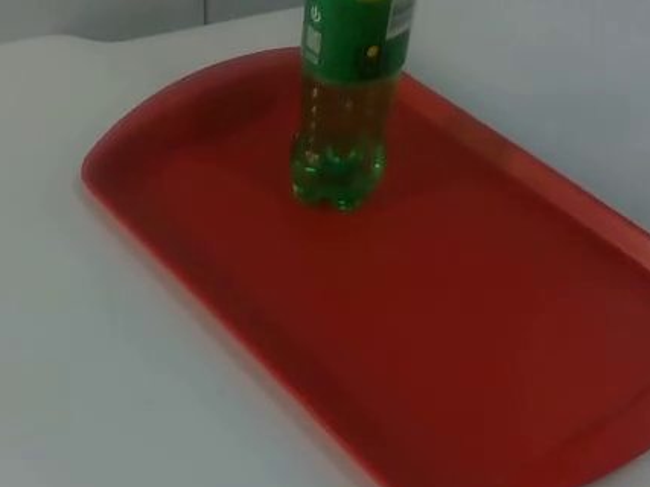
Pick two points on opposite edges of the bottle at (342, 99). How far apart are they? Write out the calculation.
True span ~ 5.2 cm
Opposite edges: (302, 96), (390, 104)
Span in the image = sqrt((390 - 302)**2 + (104 - 96)**2) = 88 px
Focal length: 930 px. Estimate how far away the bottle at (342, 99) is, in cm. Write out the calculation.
Distance = focal length * true span / span in the image = 930 * 5.2 / 88 = 55.0 cm
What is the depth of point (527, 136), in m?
0.663
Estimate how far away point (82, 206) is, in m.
0.608
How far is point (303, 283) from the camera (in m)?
0.560
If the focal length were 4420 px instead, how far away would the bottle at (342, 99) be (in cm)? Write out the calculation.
Distance = focal length * true span / span in the image = 4420 * 5.2 / 88 = 261.2 cm
